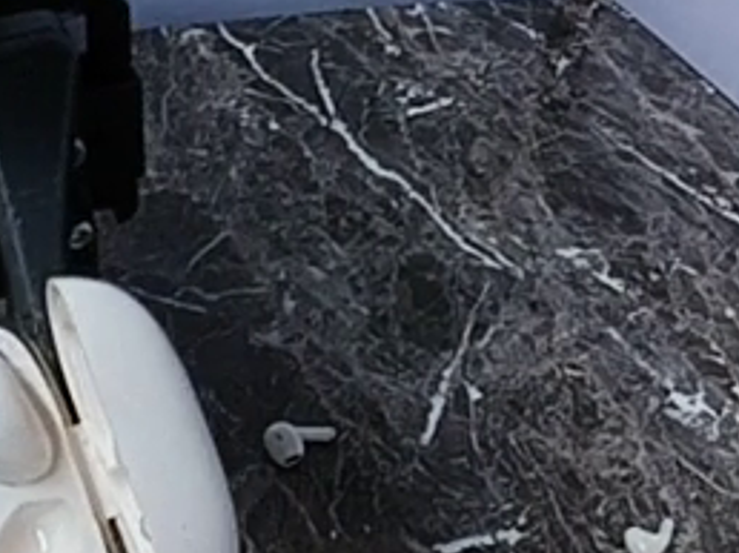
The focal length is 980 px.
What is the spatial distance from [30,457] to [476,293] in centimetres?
39.3

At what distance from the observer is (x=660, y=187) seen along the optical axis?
1.994ft

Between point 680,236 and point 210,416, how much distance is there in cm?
31.1

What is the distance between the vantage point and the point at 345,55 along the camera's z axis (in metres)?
0.66

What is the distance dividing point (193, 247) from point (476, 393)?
0.529ft

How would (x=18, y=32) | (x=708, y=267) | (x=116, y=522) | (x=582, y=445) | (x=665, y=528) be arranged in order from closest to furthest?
(x=116, y=522), (x=18, y=32), (x=665, y=528), (x=582, y=445), (x=708, y=267)

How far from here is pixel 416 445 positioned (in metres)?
0.43

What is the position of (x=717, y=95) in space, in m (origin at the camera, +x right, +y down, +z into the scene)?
(0.269, -0.136, 0.716)

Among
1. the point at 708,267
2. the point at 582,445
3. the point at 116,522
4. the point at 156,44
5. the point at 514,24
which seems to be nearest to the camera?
the point at 116,522

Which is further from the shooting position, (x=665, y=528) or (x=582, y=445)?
(x=582, y=445)

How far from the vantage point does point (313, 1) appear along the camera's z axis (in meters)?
0.76

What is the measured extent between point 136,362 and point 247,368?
32.2 cm

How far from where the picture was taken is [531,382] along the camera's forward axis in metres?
0.47

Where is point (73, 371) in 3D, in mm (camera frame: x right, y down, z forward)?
(-41, 13, 131)

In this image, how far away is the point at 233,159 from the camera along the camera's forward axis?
0.55m

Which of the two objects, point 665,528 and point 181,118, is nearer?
point 665,528

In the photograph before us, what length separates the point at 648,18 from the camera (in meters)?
0.82

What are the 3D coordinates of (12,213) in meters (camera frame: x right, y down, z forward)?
(-0.061, -0.010, 0.159)

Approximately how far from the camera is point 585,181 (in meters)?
0.60

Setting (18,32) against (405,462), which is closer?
(18,32)

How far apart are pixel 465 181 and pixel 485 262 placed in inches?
2.80

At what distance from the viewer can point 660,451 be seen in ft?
1.47

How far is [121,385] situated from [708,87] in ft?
2.25
